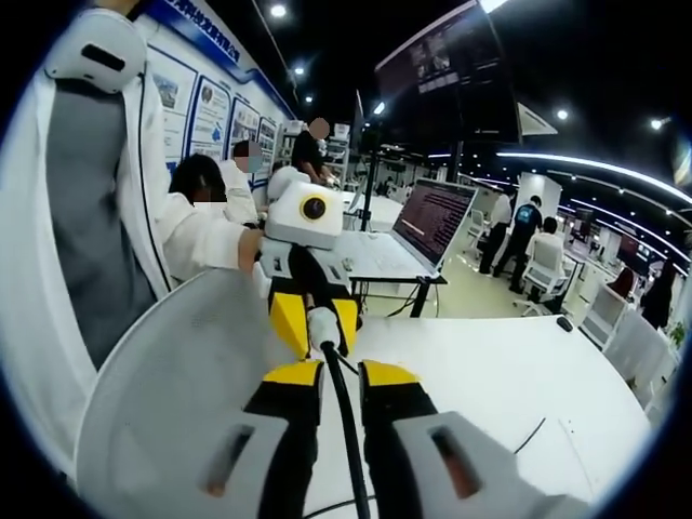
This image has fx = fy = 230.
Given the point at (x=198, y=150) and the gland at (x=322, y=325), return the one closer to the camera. gland at (x=322, y=325)
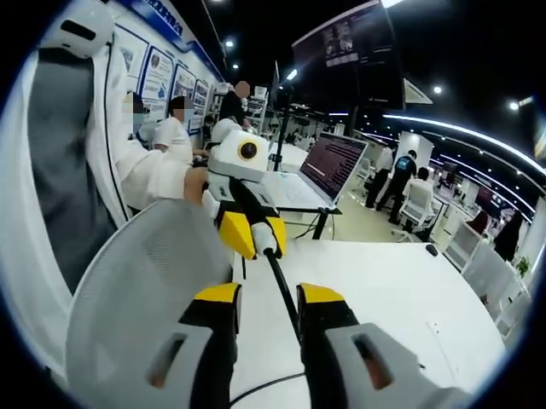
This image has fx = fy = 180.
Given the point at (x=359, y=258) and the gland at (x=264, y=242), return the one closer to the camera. gland at (x=264, y=242)
